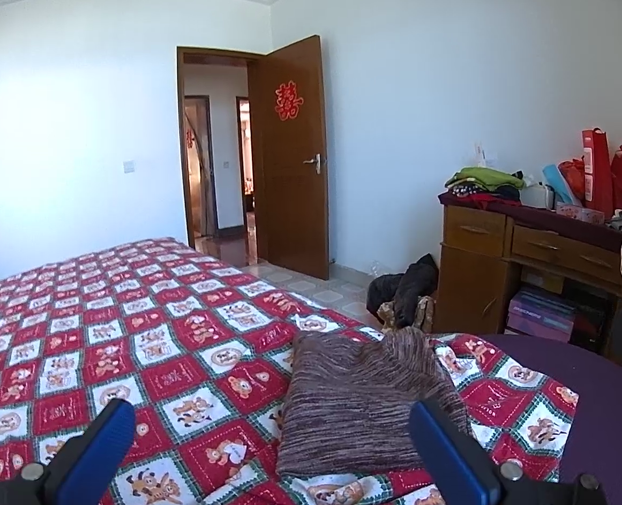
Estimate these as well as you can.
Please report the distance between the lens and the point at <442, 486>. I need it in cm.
7.3 cm.
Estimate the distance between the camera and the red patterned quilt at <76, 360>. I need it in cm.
45.1 cm.
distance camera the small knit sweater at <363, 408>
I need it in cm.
31.6 cm.
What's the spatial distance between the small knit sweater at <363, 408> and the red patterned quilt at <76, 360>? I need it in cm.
49.4 cm.
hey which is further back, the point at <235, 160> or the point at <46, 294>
The point at <235, 160>.
